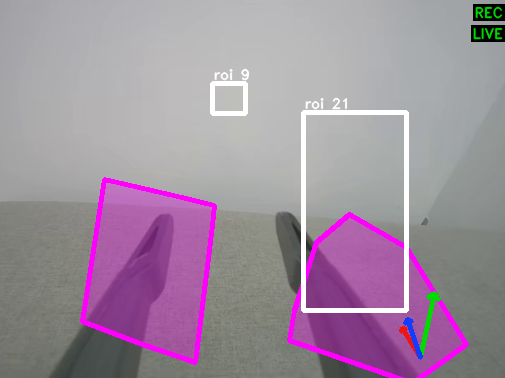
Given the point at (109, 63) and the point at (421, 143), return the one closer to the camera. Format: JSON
{"answer": "point at (109, 63)"}

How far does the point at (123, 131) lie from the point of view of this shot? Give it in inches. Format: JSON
{"answer_in": 17.4}

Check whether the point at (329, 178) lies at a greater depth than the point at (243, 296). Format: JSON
{"answer": true}

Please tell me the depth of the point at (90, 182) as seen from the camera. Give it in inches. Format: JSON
{"answer_in": 18.4}

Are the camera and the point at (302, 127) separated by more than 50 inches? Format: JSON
{"answer": false}

